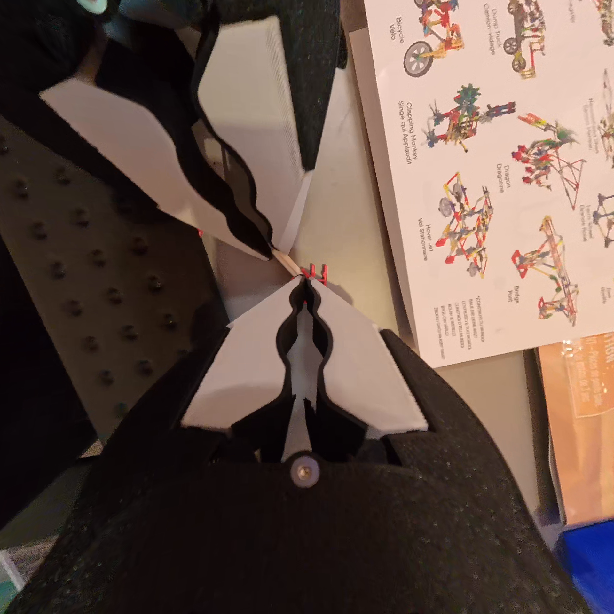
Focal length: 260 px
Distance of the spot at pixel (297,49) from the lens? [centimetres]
About 6 cm.

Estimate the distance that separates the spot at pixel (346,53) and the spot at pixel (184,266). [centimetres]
It comes to 15 cm.

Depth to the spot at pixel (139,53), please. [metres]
0.08 m from the camera.

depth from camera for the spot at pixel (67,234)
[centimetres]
The spot at pixel (67,234) sits about 14 cm away.

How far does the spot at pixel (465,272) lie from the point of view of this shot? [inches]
Estimated at 5 in.

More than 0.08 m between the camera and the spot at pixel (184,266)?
Yes

